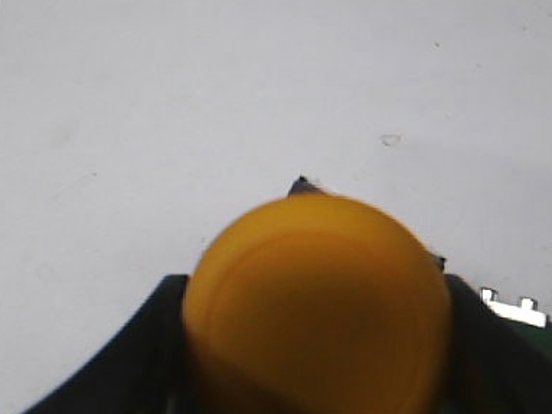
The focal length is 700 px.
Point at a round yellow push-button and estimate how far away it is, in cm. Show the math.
Location: (319, 312)
Edges: (188, 336), (448, 336)
Apparent size = 448 − 188 = 260 px
Actual size ≈ 3.7 cm
Depth = focal length × actual size ÷ apparent size = 700 × 3.7 ÷ 260 = 10.0 cm
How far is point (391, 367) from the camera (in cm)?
9.8
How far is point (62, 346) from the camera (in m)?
0.343
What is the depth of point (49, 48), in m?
0.383
